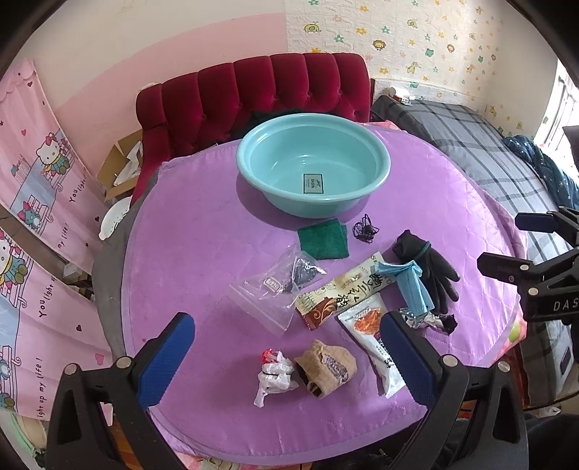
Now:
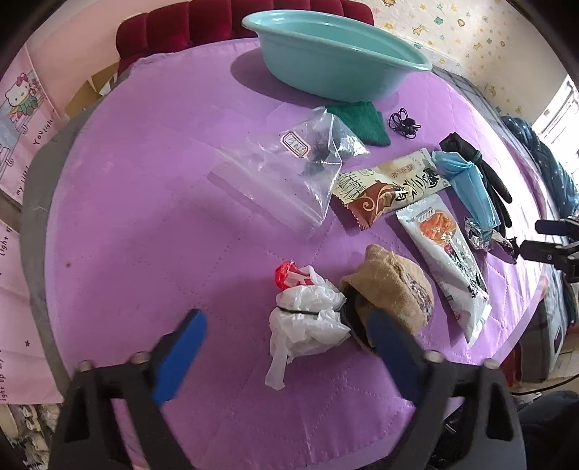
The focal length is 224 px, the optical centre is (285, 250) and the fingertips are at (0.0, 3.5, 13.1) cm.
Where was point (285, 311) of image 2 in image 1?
[264, 373]
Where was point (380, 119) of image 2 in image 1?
[343, 233]
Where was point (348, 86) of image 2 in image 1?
[319, 210]
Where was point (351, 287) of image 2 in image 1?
[297, 363]
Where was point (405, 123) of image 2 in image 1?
[365, 231]
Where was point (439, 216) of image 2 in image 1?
[374, 312]
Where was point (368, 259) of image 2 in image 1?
[307, 350]
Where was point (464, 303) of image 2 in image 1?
[382, 371]
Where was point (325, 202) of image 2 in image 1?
[289, 317]
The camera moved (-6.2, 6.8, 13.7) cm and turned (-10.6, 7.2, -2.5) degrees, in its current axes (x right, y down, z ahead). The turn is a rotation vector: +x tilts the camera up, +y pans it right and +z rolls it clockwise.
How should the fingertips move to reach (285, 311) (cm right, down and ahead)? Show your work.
Same point in image 1: (264, 373)
Lens distortion: too large to triangulate
Depth: about 11.8 cm
Right of the camera = (x - centre x) * depth / focal length = (285 - 285) * 11.8 / 224 = 0.0 cm
Down from the camera = (y - centre y) * depth / focal length = (311 - 250) * 11.8 / 224 = 3.2 cm
Offset = (right, down, depth) - fingertips = (0.0, 3.2, 11.8) - (0.0, 3.5, 13.1) = (0.0, -0.3, -1.3) cm
Between the fingers? yes
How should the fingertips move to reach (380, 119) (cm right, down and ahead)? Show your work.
Same point in image 1: (343, 233)
Lens distortion: too large to triangulate
Depth: about 21.7 cm
Right of the camera: about 11.4 cm
Down from the camera: about -15.7 cm
Offset = (right, down, depth) - fingertips = (11.4, -15.7, 21.7) - (0.0, 3.5, 13.1) = (11.4, -19.2, 8.6) cm
Between the fingers? no
